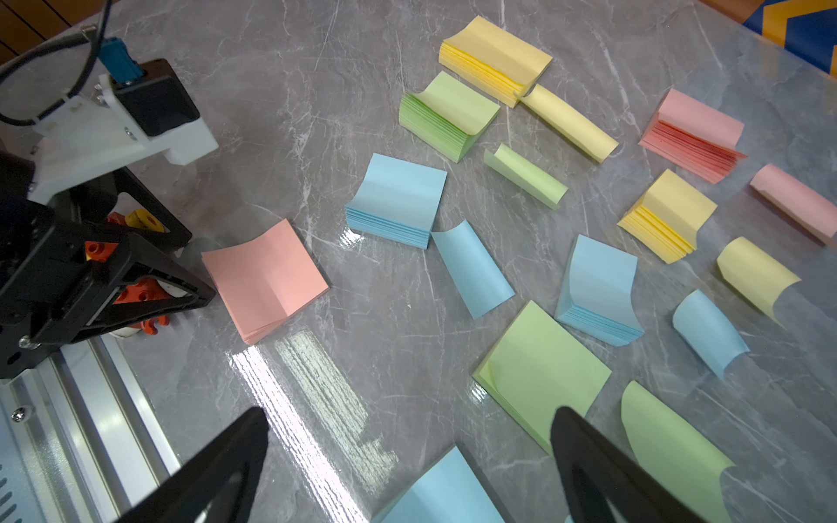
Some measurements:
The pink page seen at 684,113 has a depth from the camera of 30 cm.
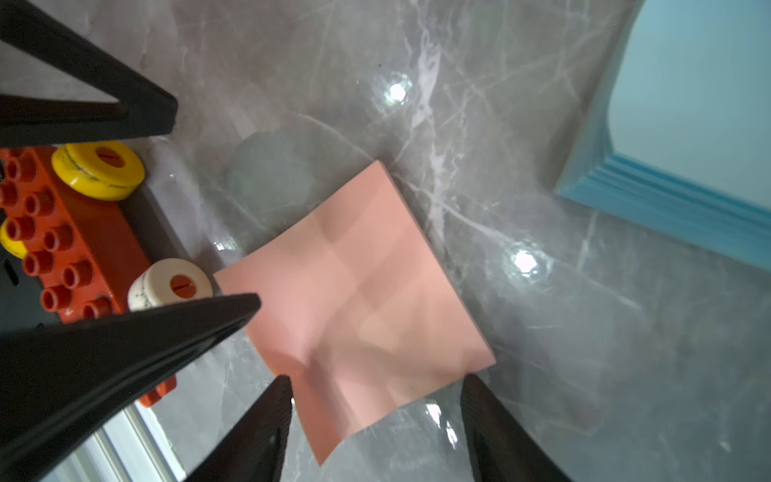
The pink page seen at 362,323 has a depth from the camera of 11 cm.
